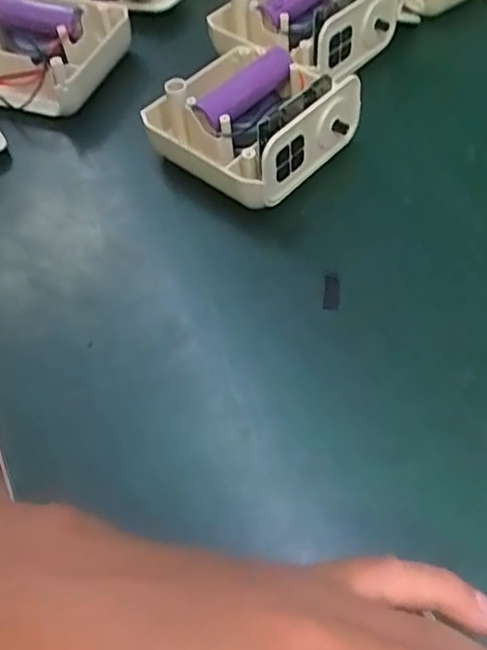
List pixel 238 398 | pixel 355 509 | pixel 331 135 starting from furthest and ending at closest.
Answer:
pixel 331 135, pixel 238 398, pixel 355 509

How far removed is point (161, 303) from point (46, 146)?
155 mm

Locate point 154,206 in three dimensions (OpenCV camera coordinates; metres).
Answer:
(-0.050, -0.066, 0.345)

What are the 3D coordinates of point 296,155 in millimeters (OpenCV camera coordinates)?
(28, -89, 320)

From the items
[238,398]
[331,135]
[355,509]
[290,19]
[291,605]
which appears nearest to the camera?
[291,605]

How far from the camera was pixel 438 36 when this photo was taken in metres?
0.439

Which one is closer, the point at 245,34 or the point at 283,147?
the point at 283,147

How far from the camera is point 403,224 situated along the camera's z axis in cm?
30.6

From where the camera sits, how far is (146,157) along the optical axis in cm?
37.0

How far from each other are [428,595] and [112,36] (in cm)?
38.0

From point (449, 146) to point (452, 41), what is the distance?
0.138 metres

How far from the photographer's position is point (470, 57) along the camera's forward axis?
42.1 centimetres

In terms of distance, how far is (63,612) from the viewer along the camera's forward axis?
178mm

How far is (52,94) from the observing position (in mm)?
387

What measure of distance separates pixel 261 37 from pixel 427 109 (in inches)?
4.62

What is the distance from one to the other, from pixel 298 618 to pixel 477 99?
33.8 cm

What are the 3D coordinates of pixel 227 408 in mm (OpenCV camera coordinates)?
(-7, 36, 267)

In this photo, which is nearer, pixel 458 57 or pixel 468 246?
pixel 468 246

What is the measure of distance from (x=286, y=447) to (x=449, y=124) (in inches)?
8.86

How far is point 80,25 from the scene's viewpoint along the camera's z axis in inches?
15.70

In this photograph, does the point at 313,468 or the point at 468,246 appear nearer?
the point at 313,468

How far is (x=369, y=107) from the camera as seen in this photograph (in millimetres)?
368

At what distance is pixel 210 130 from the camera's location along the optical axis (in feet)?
1.061
